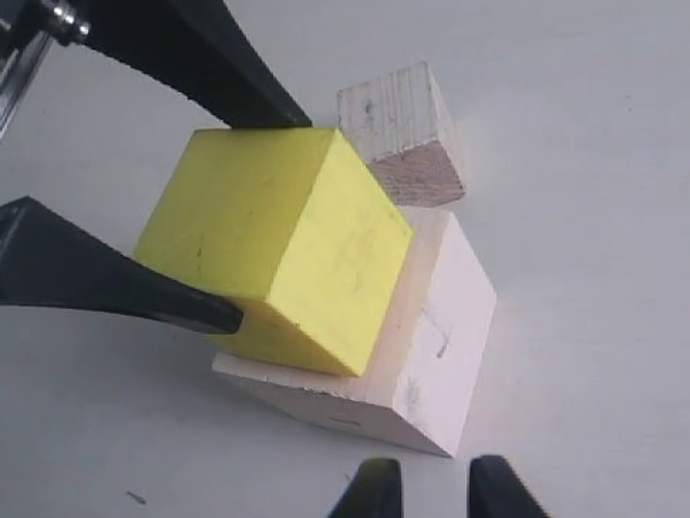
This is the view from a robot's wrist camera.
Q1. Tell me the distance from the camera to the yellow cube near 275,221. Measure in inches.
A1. 8.1 inches

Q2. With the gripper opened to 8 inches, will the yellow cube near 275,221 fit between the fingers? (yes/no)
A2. yes

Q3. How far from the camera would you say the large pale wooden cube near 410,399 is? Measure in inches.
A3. 10.2 inches

